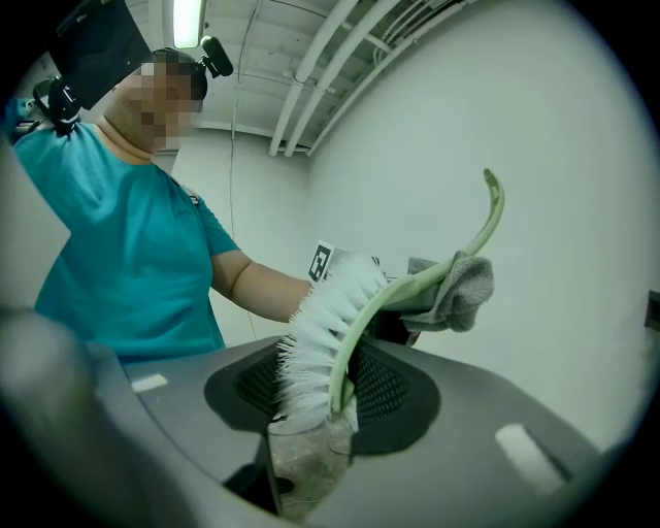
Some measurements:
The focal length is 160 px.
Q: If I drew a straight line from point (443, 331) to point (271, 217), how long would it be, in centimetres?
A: 172 centimetres
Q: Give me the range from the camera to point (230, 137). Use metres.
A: 1.39 metres
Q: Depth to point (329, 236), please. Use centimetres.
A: 136 centimetres
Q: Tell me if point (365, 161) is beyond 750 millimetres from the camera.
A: yes
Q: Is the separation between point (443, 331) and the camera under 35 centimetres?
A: no
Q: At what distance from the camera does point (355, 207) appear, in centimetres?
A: 104 centimetres
